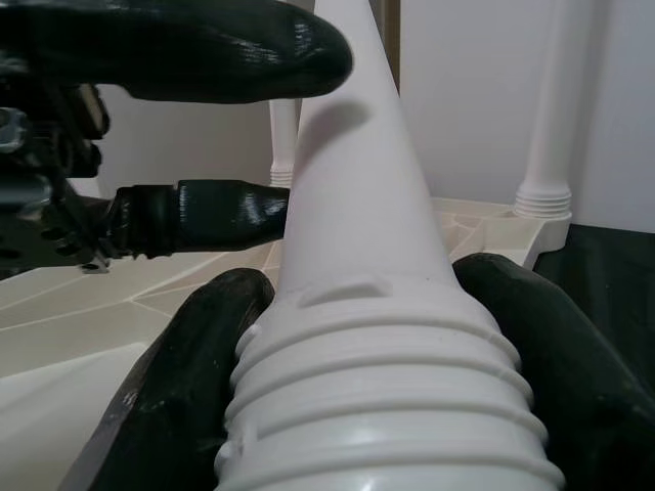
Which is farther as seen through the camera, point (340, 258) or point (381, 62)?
point (381, 62)

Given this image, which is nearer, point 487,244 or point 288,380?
point 288,380

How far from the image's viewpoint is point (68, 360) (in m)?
0.253

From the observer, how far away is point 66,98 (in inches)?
3.52

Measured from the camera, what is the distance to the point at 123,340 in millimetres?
272

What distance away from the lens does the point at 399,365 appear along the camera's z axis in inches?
2.21

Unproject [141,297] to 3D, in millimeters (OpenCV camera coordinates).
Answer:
(-143, 46, 322)

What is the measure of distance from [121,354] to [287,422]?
9.53 inches

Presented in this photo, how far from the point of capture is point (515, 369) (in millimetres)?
61

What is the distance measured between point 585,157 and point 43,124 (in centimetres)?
42.6

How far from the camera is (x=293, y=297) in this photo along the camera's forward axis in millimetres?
65

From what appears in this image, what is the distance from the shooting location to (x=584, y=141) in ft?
1.247

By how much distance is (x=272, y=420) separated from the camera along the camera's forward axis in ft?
0.184

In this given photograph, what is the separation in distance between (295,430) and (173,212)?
8.6cm

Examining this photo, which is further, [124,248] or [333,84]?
[124,248]

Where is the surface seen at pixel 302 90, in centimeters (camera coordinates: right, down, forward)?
(-0.4, -2.8, 7.7)

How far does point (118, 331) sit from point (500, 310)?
0.274m

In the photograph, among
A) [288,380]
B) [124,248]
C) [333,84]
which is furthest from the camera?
[124,248]

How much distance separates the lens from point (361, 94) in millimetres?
110

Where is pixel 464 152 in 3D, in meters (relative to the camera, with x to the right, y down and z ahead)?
(0.154, -0.095, 0.460)

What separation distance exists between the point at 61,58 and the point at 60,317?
272 millimetres

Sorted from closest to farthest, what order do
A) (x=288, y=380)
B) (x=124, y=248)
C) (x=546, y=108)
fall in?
1. (x=288, y=380)
2. (x=124, y=248)
3. (x=546, y=108)
